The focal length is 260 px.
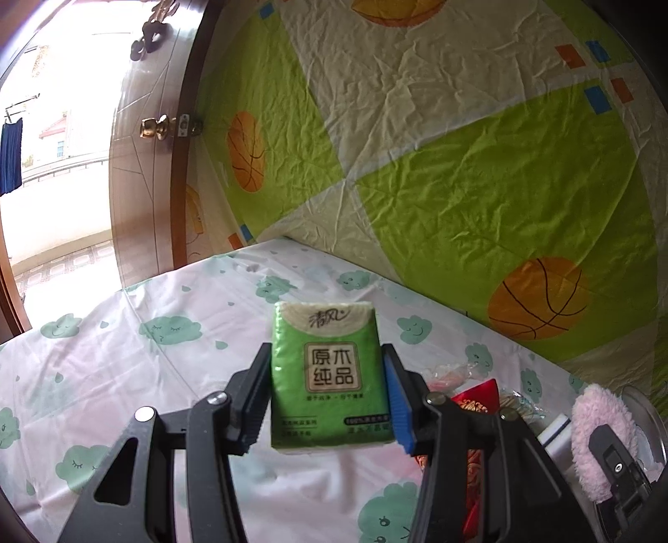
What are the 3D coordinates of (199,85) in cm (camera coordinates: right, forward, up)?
(-31.9, 43.4, 50.4)

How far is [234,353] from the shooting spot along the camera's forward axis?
0.714ft

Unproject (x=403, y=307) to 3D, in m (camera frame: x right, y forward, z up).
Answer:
(0.109, 0.349, -0.031)

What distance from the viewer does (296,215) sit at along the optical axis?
435 millimetres

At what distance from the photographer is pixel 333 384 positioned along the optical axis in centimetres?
9.5

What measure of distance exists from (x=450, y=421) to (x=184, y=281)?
0.322 meters

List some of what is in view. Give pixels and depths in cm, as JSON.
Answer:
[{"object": "brass knob", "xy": [155, 128], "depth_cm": 40.7}, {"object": "cloud-print table cover", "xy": [125, 368], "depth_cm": 16.3}, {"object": "green tissue pack", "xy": [330, 376], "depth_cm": 9.7}]

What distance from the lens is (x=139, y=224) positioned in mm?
647

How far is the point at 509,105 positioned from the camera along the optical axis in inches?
7.17

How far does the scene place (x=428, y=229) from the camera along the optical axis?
30.5 centimetres

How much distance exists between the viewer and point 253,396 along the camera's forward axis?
8.1cm

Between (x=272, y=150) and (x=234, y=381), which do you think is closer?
(x=234, y=381)

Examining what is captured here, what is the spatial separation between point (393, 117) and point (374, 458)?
0.365 metres

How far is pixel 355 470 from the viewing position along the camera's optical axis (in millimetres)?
142

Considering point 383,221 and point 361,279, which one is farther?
point 361,279

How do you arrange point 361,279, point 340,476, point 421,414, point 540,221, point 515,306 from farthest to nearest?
point 361,279 > point 515,306 > point 540,221 > point 340,476 > point 421,414

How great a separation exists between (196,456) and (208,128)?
0.669 metres

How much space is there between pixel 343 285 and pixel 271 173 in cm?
24.5
